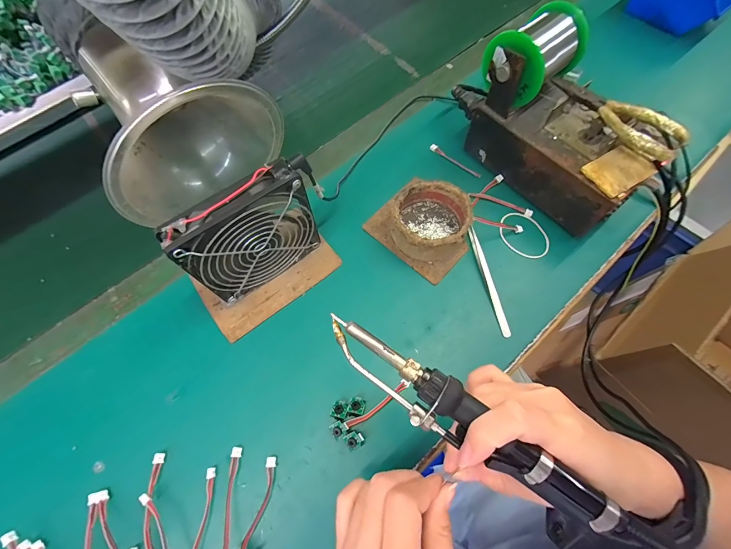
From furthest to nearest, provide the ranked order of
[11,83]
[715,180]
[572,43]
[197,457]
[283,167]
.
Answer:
[715,180], [11,83], [572,43], [197,457], [283,167]

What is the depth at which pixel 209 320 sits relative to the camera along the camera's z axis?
0.345m

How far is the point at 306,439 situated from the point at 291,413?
0.089 feet

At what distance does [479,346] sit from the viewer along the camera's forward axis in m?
0.327

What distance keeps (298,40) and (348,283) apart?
17.03 inches

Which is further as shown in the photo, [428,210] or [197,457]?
[428,210]

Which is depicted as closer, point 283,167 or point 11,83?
point 283,167

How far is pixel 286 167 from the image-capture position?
0.865ft

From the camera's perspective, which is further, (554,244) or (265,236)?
(554,244)

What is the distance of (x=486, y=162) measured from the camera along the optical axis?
40.9 centimetres

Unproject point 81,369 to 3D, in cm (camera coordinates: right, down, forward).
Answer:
(-28.9, 9.6, 33.3)

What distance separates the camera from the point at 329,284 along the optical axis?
0.358m

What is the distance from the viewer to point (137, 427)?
307 millimetres

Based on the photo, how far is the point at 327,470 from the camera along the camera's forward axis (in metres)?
0.291

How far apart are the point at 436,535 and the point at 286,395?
179 mm

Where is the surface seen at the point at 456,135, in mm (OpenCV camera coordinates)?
(122, -187, 440)

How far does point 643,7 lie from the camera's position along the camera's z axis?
518 millimetres

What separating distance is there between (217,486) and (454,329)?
0.258 m

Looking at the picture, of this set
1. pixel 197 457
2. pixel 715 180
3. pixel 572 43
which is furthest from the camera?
pixel 715 180

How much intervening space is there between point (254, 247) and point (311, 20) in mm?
474

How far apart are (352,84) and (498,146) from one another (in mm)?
246

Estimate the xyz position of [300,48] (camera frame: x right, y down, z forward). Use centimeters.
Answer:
(-10.5, -36.3, 52.6)

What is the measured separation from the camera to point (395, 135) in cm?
44.5
